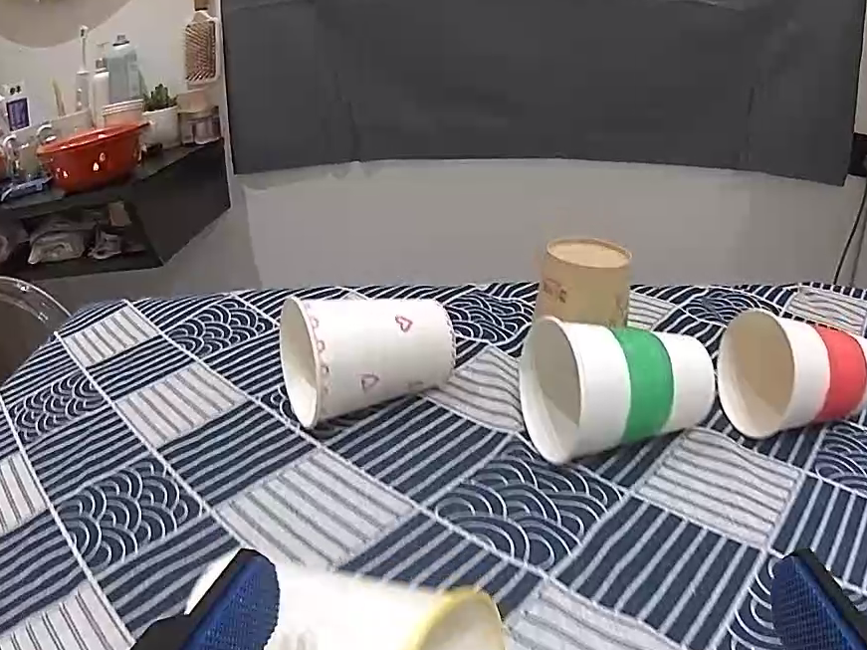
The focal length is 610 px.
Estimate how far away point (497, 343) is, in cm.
43.5
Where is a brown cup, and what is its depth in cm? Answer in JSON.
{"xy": [583, 278], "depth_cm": 33.8}
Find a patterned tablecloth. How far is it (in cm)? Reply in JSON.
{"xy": [623, 532], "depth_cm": 28.0}
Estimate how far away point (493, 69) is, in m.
0.923
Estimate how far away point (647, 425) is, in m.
0.313
